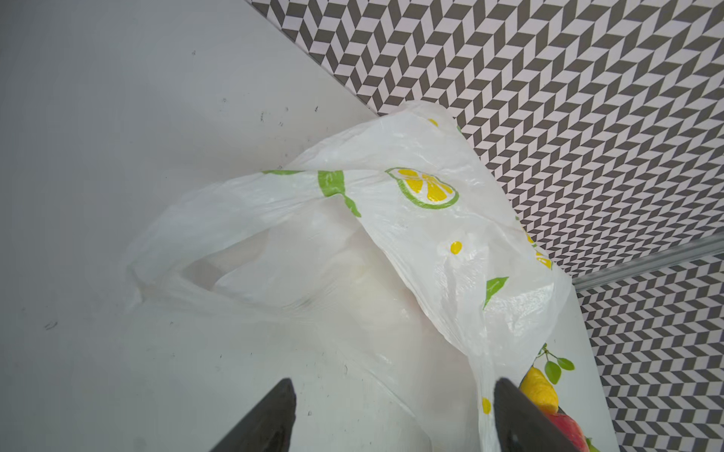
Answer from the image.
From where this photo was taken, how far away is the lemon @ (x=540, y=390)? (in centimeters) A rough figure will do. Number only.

37

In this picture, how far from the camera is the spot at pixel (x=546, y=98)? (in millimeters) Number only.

445

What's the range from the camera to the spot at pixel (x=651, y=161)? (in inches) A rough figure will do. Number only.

20

